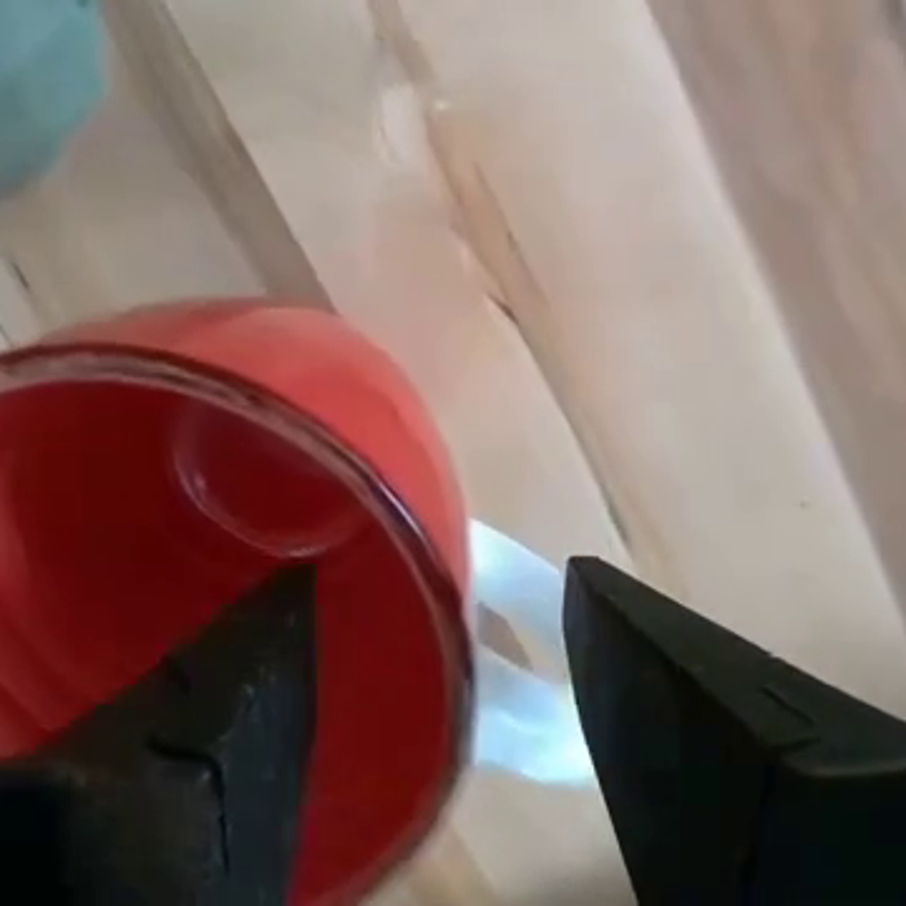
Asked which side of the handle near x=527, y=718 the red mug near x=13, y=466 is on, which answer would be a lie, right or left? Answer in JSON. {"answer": "right"}
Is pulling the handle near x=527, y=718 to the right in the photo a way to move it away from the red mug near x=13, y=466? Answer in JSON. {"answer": "yes"}
